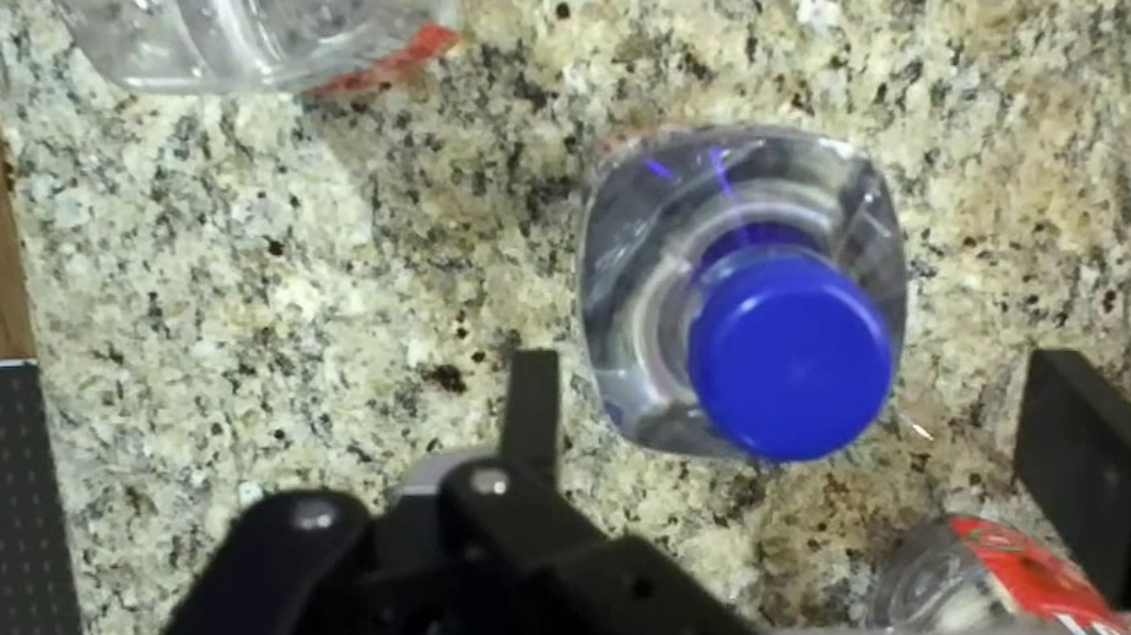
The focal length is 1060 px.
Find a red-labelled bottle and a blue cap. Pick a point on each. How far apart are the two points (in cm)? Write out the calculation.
Red-labelled bottle: at (1020, 574), depth ≈ 30.0 cm
Blue cap: at (788, 355), depth ≈ 15.3 cm
Offset across the image ≈ 11.4 cm
Depth offset = 30.0 - 15.3 = 14.7 cm
Distance = √(offset across the image² + depth offset²) = √(11.4² + 14.7²) = 18.6 cm
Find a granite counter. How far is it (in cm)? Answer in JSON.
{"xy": [485, 261], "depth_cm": 33.5}
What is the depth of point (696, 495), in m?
0.351
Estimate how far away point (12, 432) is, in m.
1.220
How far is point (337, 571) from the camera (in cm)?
10.4
